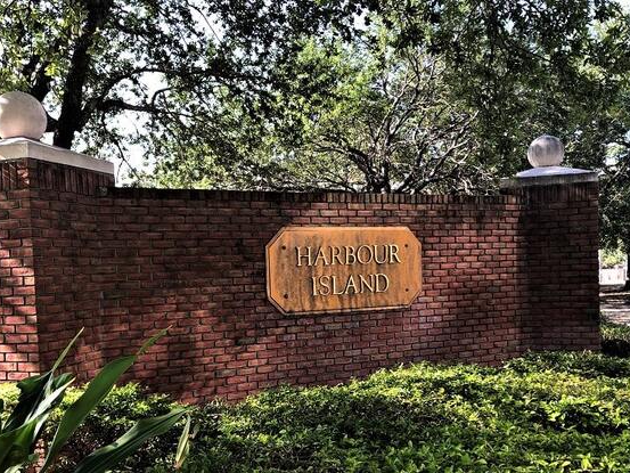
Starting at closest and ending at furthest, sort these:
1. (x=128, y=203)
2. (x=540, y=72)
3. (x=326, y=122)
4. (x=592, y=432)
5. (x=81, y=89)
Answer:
(x=592, y=432) → (x=128, y=203) → (x=540, y=72) → (x=81, y=89) → (x=326, y=122)

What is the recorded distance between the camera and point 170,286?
17.7 feet

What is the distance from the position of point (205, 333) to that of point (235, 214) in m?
1.09

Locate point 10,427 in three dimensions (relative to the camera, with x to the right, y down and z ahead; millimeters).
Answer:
(-1140, 718, 2339)

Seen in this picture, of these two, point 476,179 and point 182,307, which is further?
point 476,179

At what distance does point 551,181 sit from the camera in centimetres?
711

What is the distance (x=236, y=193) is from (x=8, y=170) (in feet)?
6.31

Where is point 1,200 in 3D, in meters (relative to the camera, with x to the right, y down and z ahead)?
(-2.25, -0.26, 4.49)

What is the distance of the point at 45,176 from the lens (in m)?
4.57

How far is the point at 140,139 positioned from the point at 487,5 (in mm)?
7320

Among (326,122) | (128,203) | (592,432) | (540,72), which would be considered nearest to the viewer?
(592,432)

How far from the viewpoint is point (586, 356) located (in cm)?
583

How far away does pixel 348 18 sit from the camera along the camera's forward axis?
771 cm

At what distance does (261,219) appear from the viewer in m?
5.81

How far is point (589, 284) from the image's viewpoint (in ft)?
22.9

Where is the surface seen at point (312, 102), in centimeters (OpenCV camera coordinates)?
(-4, -205, 963)

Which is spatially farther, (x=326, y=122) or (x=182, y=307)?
(x=326, y=122)

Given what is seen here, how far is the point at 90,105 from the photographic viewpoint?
8542 millimetres

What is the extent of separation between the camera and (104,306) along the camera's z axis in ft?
16.7

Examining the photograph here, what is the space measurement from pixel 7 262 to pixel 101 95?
5217mm

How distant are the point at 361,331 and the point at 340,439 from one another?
2.80 meters

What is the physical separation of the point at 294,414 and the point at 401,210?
3111mm

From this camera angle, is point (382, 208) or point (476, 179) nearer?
point (382, 208)
